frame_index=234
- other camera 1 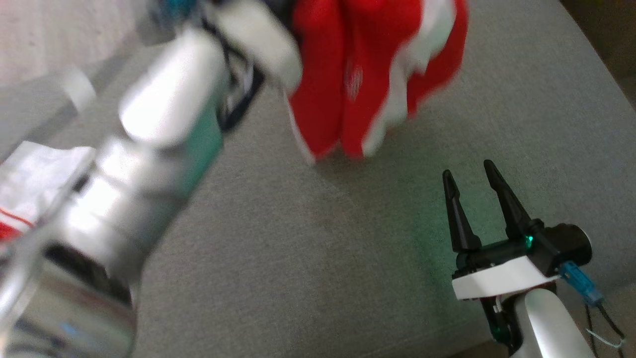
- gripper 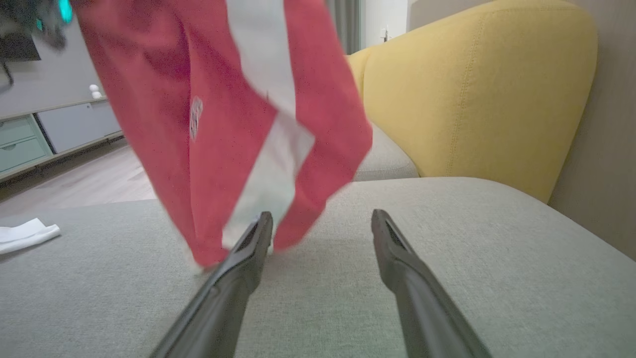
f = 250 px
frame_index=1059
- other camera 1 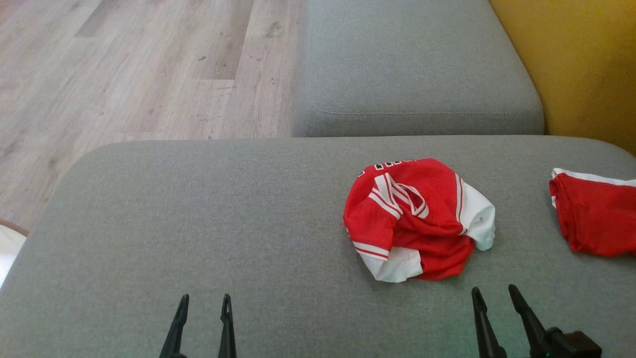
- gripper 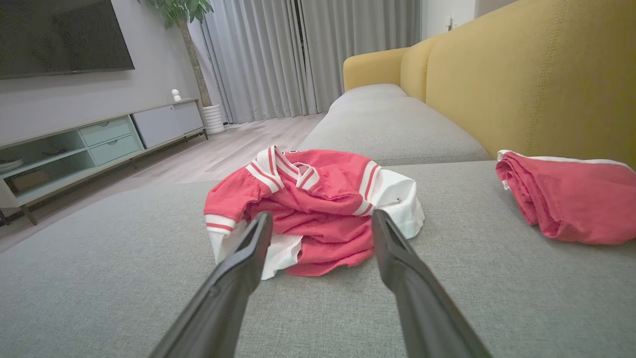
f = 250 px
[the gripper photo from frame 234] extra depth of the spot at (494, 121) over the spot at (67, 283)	0.25 m
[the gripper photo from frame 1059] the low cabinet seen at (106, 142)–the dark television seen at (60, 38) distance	0.86 m
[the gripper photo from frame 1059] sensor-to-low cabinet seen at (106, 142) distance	1.87 m
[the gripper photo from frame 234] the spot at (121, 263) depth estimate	0.27 m
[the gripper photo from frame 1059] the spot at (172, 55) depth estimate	2.94 m
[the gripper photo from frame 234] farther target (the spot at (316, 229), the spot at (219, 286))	the spot at (316, 229)
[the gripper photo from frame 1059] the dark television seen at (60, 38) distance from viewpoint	1.73 m
